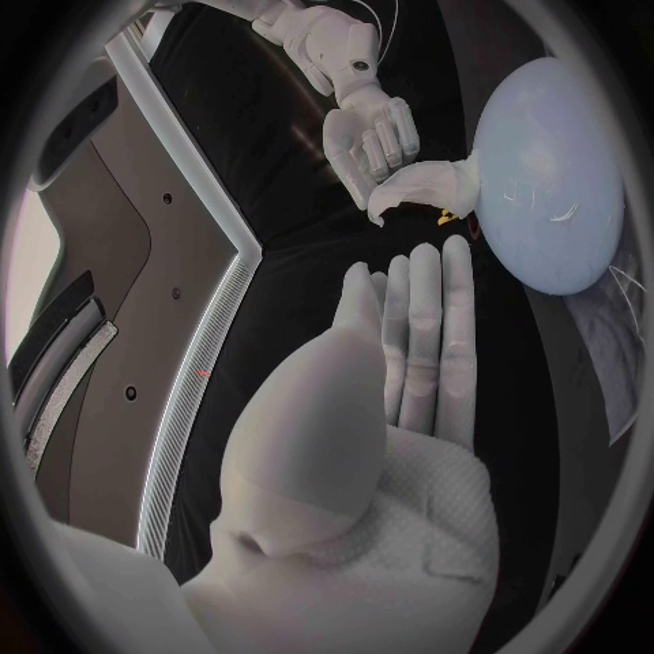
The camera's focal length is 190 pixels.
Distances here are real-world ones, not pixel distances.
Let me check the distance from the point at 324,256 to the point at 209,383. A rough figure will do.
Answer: approx 103 centimetres
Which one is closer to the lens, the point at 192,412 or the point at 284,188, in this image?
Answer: The point at 192,412 is closer.
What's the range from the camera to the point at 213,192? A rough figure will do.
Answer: The point at 213,192 sits about 117 centimetres away.
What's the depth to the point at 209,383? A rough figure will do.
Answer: I'd estimate 111 centimetres.
